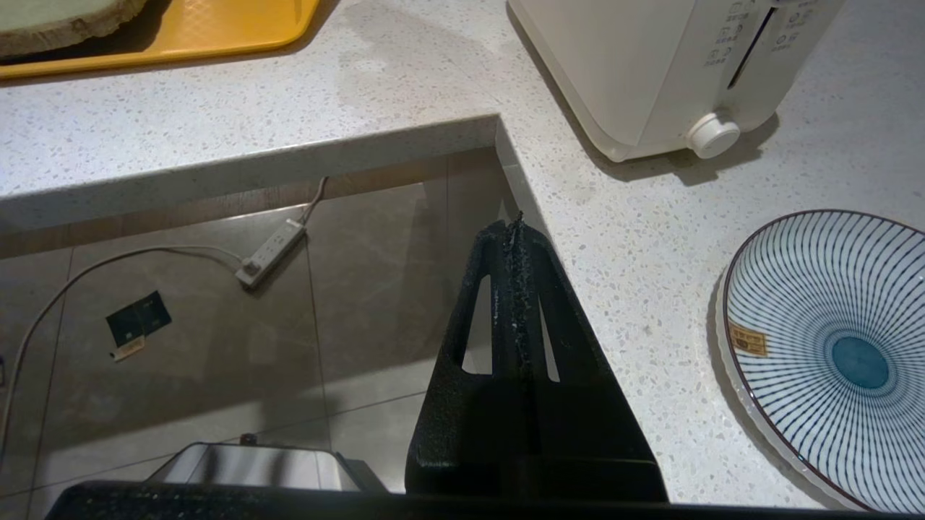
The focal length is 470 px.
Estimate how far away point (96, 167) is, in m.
0.321
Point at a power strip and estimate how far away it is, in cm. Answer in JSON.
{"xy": [261, 262], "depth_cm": 122.7}
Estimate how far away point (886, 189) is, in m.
0.348
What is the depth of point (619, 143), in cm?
30.5
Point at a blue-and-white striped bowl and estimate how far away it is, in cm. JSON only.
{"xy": [820, 313], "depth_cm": 28.5}
